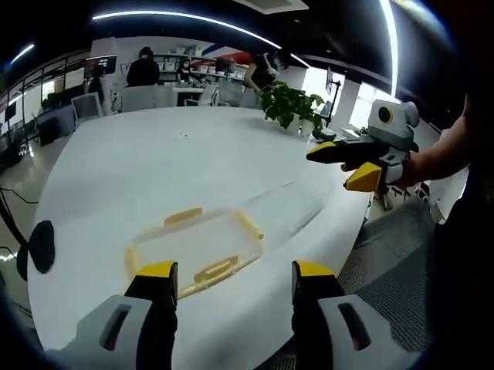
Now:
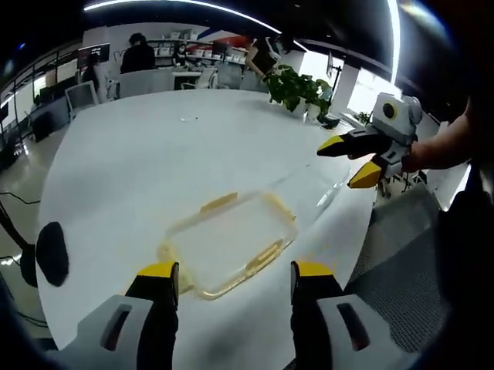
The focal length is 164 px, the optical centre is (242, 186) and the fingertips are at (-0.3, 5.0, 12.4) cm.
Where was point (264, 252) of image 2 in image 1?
[213, 266]
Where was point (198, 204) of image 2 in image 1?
[165, 216]
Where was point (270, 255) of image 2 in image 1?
[223, 270]
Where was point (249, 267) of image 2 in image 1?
[198, 280]
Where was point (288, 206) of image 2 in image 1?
[256, 225]
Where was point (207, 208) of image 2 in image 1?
[170, 221]
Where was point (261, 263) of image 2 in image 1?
[212, 277]
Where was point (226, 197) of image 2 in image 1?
[189, 212]
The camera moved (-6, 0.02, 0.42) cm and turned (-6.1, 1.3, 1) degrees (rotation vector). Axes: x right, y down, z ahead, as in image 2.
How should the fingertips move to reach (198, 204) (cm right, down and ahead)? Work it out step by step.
Match in image 1: (165, 216)
Lens distortion: too large to triangulate
Estimated depth ~ 24.5 cm
Right of the camera ~ -6.8 cm
Down from the camera ~ 2.8 cm
From the fingertips = (right, down, depth) - fingertips = (-6.8, 2.8, 24.5) - (-0.3, 5.0, 12.4) = (-6.5, -2.2, 12.1) cm
Between the fingers? no
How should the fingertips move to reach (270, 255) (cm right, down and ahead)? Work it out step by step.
Match in image 1: (223, 270)
Lens distortion: too large to triangulate
Estimated depth ~ 18.2 cm
Right of the camera ~ 3.3 cm
Down from the camera ~ 8.3 cm
From the fingertips = (right, down, depth) - fingertips = (3.3, 8.3, 18.2) - (-0.3, 5.0, 12.4) = (3.6, 3.3, 5.8) cm
Between the fingers? no
